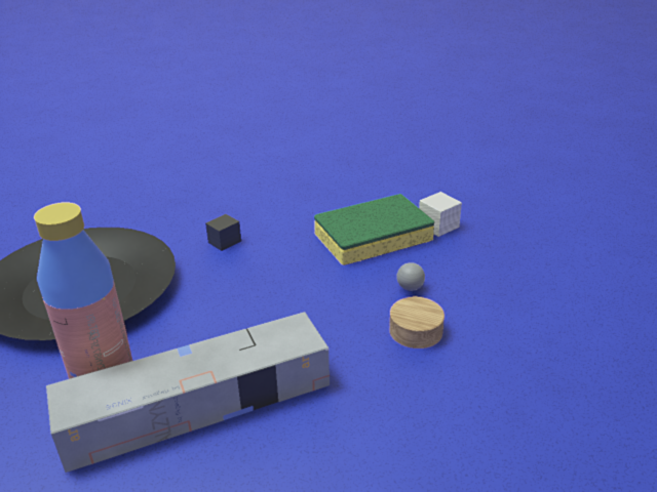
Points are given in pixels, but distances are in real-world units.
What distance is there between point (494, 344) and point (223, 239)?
0.978 ft

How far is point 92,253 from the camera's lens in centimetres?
45.1

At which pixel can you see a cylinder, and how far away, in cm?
(416, 322), 54.5 cm

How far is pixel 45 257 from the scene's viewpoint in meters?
0.440

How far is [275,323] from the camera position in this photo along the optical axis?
0.516m

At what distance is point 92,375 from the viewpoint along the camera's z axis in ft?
1.538

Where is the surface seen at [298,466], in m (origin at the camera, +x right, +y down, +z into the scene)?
(-0.021, 0.155, 0.448)

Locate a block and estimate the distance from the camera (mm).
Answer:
(441,212), 684 mm

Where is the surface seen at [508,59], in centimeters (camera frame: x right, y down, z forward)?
(34.8, -36.0, 123.9)

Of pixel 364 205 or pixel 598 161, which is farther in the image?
pixel 598 161

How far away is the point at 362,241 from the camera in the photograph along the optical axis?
0.649 m

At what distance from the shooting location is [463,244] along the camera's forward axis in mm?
686

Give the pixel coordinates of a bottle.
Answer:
(79,293)

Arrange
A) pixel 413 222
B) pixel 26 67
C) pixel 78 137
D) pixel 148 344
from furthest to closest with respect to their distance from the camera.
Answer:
1. pixel 26 67
2. pixel 78 137
3. pixel 413 222
4. pixel 148 344

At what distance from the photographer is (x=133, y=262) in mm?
656

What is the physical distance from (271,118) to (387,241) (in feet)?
1.374

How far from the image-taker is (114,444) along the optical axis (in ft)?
1.480

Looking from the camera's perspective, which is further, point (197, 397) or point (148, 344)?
point (148, 344)

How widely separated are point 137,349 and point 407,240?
29.2 centimetres

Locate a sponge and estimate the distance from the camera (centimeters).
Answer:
(373, 229), 66.7 centimeters

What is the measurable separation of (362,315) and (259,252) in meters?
0.150
